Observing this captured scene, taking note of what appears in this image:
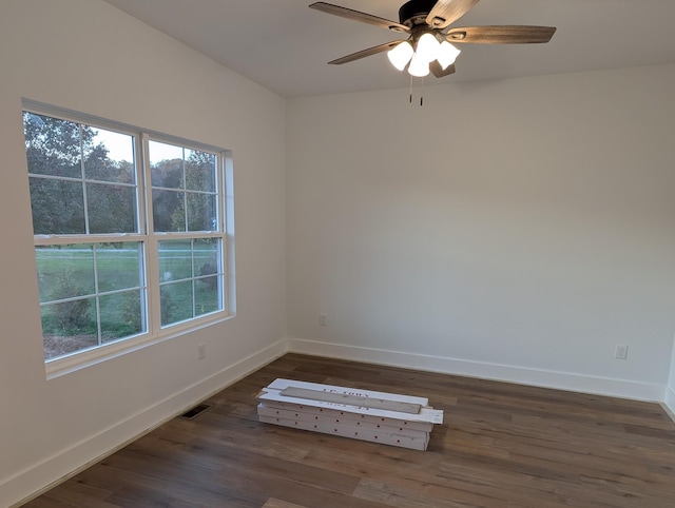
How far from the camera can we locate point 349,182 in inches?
153

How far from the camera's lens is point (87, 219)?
7.47 feet

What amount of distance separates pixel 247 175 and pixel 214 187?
13.1 inches

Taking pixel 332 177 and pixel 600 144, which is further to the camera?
pixel 332 177

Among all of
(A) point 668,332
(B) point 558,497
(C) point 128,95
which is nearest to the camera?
(B) point 558,497

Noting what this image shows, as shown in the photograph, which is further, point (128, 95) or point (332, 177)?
point (332, 177)

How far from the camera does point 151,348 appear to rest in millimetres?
2625

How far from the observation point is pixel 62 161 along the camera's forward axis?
7.06 feet

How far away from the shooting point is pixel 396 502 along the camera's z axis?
1.96 metres

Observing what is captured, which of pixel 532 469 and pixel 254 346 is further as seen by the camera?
pixel 254 346

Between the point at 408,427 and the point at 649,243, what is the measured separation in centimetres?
243

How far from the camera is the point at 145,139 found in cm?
257

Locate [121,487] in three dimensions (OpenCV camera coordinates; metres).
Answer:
(-1.13, 1.23, 2.05)

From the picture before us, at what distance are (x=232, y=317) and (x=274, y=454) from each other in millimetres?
1346

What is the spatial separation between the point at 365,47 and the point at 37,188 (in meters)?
2.18

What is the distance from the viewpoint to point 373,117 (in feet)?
12.2

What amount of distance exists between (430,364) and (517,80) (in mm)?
2636

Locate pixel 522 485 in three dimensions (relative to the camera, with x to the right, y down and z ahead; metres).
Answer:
(1.00, 1.25, 2.10)

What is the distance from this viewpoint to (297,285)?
418 centimetres

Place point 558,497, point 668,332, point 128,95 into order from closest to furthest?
point 558,497, point 128,95, point 668,332

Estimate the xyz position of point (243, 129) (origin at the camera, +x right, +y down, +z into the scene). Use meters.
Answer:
(-0.83, -1.10, 3.41)

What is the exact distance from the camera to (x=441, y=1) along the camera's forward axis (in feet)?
5.34

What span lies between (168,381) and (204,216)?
1301 millimetres
